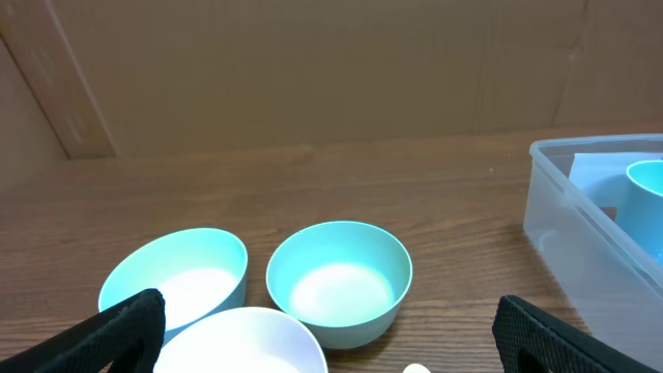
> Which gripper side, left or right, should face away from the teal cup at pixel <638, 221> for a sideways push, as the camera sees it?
left
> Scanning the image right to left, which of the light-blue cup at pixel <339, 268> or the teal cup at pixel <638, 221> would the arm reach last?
the light-blue cup
